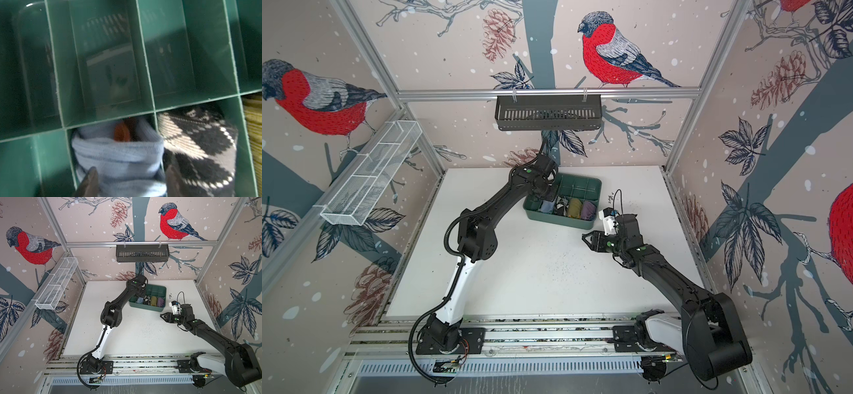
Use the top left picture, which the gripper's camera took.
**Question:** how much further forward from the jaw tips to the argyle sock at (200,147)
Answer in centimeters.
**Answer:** Approximately 1.3cm.

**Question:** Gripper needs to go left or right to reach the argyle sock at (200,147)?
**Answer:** Confirmed: right.

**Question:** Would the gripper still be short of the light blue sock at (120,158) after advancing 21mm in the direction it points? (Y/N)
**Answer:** N

